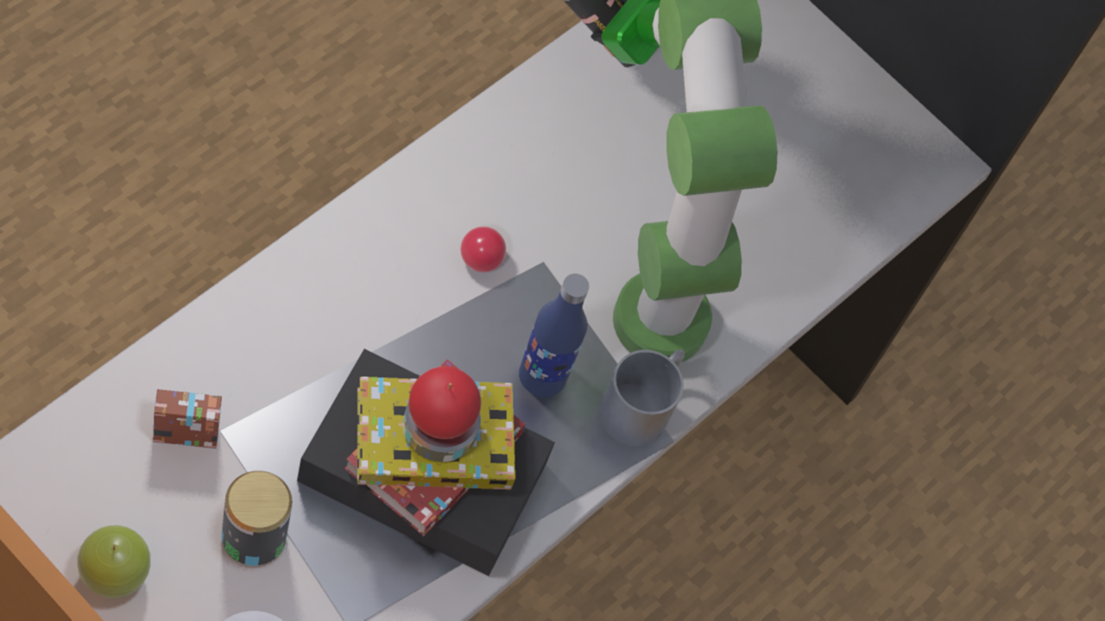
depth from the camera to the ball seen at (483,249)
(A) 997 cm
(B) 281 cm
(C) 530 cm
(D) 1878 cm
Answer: B
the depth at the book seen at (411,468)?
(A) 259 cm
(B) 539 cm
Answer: A
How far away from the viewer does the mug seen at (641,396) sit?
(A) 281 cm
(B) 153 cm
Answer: A
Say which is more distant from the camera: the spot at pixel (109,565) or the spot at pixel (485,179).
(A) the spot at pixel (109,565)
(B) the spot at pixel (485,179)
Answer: B
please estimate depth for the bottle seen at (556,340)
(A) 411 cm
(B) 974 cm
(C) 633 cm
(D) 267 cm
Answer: D
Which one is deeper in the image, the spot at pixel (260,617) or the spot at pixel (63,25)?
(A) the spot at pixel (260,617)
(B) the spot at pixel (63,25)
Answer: B
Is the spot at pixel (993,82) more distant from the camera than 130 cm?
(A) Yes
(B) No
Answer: A
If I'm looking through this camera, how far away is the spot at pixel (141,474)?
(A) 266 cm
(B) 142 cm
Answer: A
